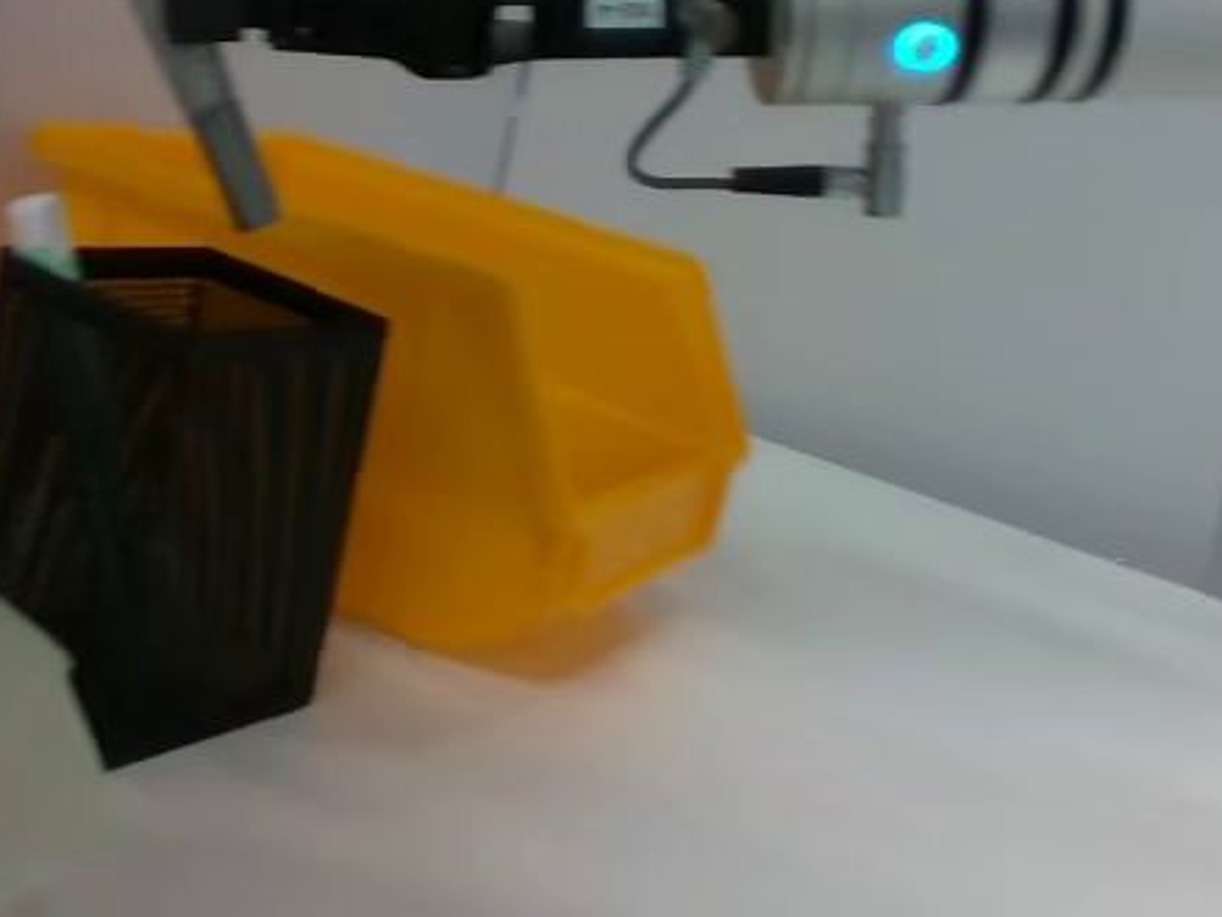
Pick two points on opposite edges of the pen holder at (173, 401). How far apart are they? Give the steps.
Physical size ≈ 14.2 cm
Edge pixels: (110, 765), (200, 251)
Size in the image = sqrt((200 - 110)^2 + (765 - 251)^2) = 522 px
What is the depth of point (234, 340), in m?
0.393
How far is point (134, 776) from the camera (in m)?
0.404
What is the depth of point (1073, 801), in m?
0.519
